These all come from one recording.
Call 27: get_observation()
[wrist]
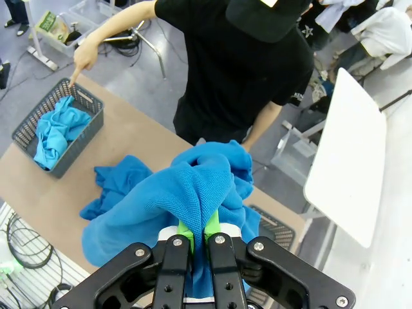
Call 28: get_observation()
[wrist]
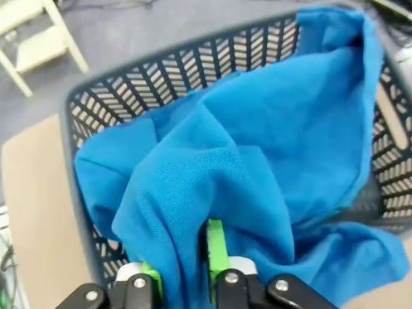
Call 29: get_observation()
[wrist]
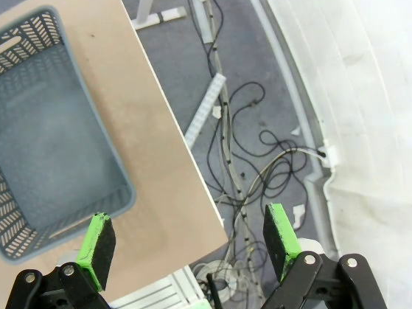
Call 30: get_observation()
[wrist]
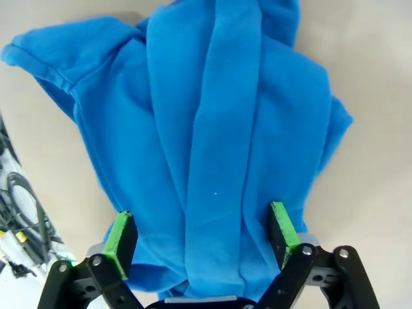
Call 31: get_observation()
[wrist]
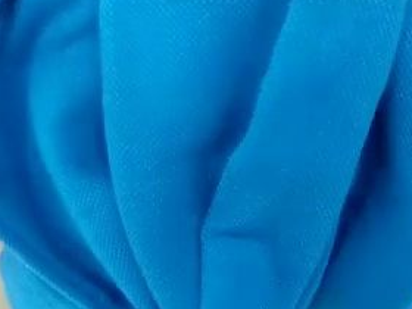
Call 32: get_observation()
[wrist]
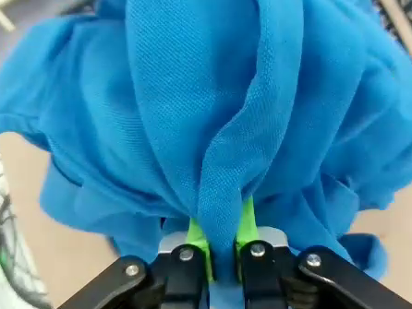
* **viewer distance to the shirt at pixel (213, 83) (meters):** 0.11
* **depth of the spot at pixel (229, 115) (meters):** 0.11
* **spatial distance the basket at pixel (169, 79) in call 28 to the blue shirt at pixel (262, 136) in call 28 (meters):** 0.14
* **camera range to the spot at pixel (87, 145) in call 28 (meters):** 0.23
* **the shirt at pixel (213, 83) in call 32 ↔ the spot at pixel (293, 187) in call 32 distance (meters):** 0.05
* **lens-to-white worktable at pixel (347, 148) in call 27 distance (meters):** 1.19
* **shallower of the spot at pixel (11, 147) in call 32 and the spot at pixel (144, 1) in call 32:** spot at pixel (144, 1) in call 32
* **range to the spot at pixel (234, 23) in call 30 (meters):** 0.10
